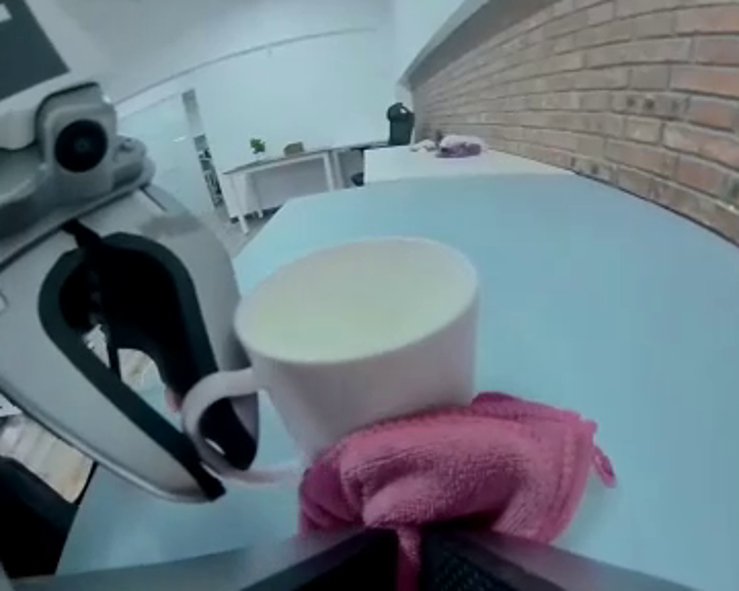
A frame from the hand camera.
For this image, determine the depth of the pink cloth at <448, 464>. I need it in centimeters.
Around 8.3 centimeters
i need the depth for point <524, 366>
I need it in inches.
Around 6.9 inches
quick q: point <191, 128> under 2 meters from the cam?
No
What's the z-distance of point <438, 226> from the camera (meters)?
Around 0.434 meters
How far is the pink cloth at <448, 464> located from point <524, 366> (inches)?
Around 4.7 inches
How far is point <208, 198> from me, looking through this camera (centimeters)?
Around 409.7 centimeters
